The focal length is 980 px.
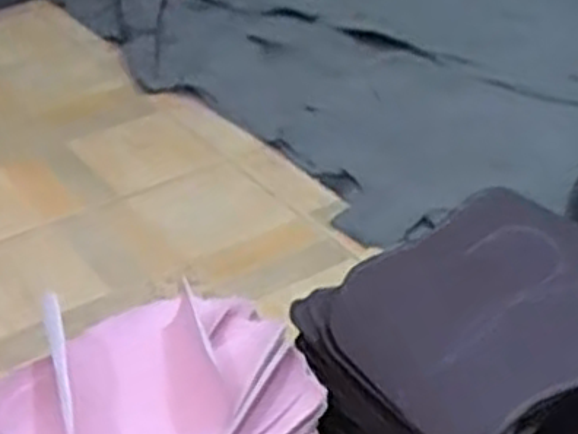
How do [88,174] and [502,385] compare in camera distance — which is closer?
[502,385]

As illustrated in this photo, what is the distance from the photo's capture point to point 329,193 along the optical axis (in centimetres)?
115.0

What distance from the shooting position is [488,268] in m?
0.877

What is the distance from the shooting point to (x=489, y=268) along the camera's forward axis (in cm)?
87.6

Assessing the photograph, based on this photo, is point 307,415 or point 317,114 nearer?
point 307,415

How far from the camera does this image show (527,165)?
1.318 meters

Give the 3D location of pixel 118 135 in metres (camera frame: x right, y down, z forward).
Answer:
(-0.217, -0.104, 1.251)

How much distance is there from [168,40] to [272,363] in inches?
30.46

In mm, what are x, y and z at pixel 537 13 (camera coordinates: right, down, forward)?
(403, -328, 1648)

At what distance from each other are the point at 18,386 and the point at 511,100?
0.842 m

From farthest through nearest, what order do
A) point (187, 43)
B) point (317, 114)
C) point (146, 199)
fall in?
point (187, 43) → point (317, 114) → point (146, 199)

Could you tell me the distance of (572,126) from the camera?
1.333 metres

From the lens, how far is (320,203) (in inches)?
44.56

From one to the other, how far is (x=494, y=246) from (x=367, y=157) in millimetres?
420

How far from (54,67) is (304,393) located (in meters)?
0.801

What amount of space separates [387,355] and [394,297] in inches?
2.80

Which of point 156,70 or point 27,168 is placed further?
point 156,70

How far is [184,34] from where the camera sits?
1430mm

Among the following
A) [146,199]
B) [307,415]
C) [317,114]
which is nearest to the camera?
[307,415]

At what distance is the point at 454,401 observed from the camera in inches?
29.70

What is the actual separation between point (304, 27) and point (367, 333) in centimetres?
73.2

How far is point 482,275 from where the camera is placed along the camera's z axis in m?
0.870

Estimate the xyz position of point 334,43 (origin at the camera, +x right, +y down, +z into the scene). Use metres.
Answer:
(0.063, -0.240, 1.391)
